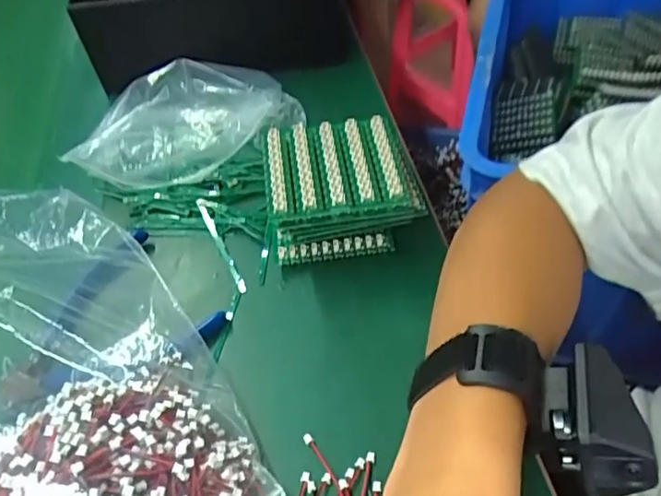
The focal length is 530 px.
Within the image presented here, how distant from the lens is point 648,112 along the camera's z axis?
11.05 inches

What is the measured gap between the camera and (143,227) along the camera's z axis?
0.406 meters

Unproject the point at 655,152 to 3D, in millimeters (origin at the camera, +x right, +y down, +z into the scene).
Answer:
(167, -49, 267)

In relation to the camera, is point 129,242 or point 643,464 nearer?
point 643,464

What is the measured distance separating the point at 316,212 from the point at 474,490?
0.186m

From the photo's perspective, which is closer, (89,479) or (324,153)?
(89,479)

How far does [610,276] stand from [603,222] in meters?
0.051

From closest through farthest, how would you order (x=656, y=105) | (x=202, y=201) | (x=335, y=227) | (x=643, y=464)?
(x=643, y=464) → (x=656, y=105) → (x=335, y=227) → (x=202, y=201)

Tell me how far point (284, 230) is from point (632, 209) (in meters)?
0.202

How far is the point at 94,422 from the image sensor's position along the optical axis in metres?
0.263

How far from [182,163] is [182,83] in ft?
0.207

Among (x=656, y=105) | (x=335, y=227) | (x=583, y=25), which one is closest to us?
(x=656, y=105)

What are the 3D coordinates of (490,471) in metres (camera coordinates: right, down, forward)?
(0.059, 0.082, 0.192)

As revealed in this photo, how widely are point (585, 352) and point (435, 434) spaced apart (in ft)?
0.292

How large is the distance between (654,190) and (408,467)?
18.8 cm

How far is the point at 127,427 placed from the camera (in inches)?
10.38

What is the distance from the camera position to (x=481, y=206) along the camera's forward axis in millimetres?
352

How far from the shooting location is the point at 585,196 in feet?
0.954

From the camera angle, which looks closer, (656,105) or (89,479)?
(89,479)

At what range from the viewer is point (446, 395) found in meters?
0.226

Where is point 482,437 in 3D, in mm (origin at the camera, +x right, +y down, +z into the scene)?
(58, 72, 201)

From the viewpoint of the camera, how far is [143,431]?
26.2cm

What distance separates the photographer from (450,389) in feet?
0.743
